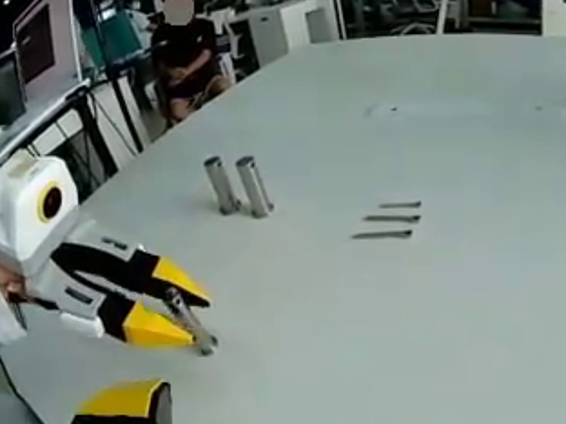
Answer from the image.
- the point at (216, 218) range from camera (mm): 442
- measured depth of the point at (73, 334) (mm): 352
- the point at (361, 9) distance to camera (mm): 4664
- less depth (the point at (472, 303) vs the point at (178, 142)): point at (472, 303)
